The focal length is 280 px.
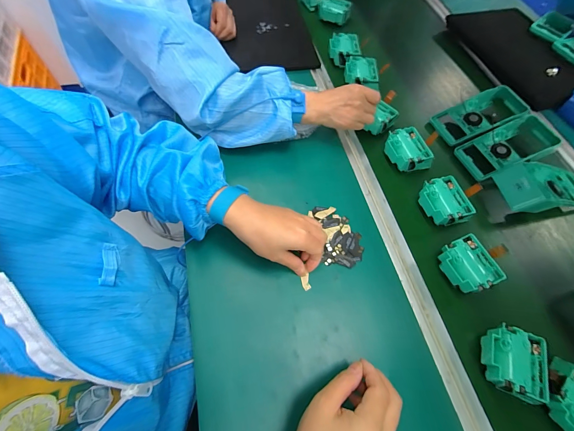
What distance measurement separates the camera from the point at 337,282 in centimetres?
40.2

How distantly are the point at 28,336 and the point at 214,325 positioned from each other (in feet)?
0.79

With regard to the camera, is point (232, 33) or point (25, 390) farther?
point (232, 33)

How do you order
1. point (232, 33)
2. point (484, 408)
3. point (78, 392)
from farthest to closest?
point (232, 33)
point (484, 408)
point (78, 392)

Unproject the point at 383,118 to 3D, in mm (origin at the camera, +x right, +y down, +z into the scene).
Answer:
(185, -186, 529)

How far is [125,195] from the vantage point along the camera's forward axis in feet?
1.12

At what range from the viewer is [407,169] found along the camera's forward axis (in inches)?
19.55

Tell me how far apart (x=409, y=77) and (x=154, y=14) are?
0.63 meters

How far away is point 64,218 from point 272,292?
0.855ft

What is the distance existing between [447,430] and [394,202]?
0.33m

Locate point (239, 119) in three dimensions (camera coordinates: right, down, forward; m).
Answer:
(-0.076, -0.154, 0.442)

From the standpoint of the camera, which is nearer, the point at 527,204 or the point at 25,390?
the point at 25,390

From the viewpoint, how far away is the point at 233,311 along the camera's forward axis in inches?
15.45

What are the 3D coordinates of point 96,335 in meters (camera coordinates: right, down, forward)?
(-0.158, 0.100, 0.228)

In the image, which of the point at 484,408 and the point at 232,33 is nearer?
the point at 484,408

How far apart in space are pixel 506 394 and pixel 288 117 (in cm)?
47.7

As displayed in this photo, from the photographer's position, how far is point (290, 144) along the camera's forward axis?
0.52 m

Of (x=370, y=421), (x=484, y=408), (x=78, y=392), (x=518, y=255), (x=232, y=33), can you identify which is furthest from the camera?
(x=232, y=33)

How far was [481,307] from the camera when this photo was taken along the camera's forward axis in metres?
0.40

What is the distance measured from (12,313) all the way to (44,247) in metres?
0.07

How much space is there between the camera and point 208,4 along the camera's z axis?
465 millimetres

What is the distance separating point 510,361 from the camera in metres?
0.34

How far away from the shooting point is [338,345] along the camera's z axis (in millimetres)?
360
